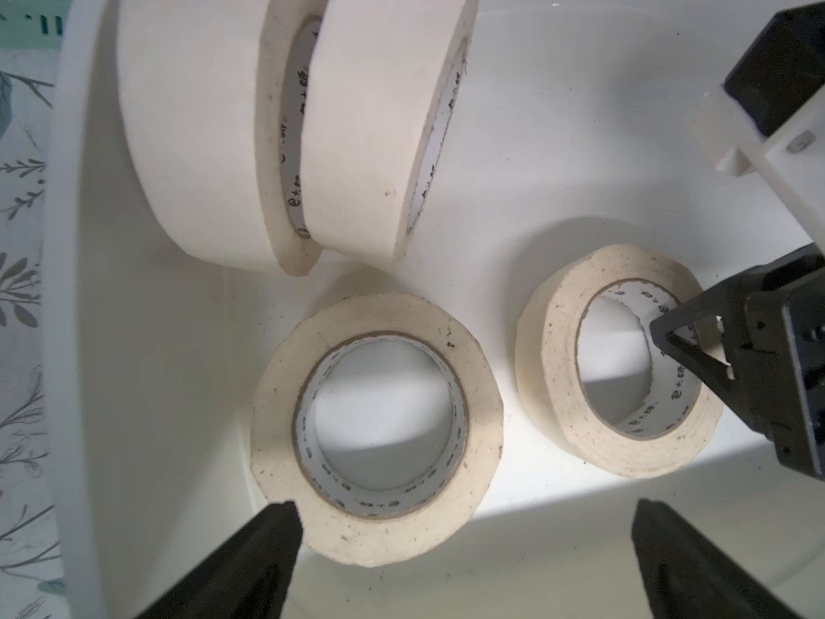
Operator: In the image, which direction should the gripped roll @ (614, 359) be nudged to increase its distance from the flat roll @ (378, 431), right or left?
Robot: right
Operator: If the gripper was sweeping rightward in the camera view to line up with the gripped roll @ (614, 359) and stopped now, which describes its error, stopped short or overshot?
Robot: stopped short
